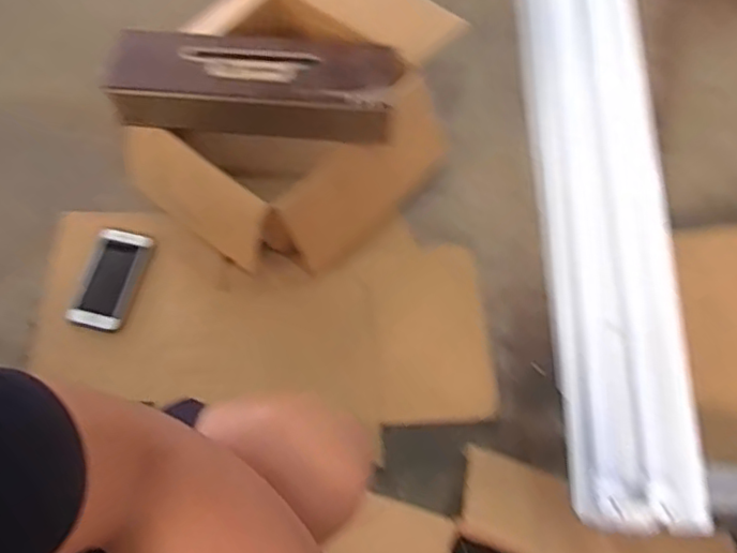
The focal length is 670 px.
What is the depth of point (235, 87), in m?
0.864
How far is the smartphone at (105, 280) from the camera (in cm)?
99.5
